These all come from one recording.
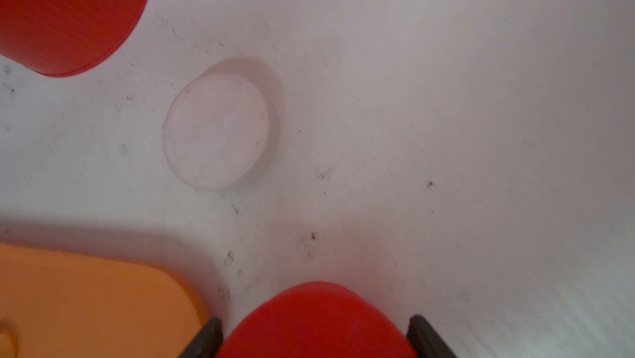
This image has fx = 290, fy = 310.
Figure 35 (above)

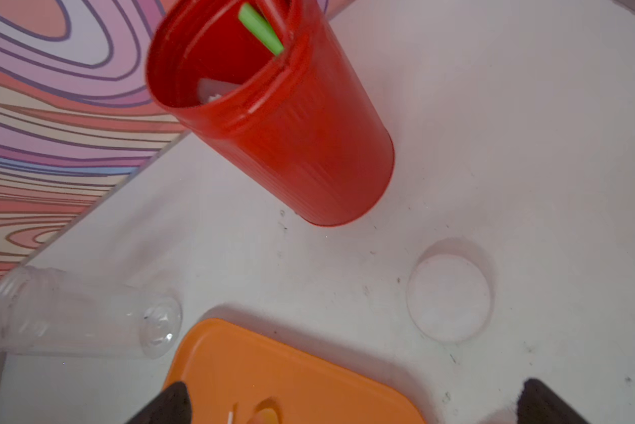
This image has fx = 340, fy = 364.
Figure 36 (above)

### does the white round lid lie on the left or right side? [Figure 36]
Right.

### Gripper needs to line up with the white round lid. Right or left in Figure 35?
Left.

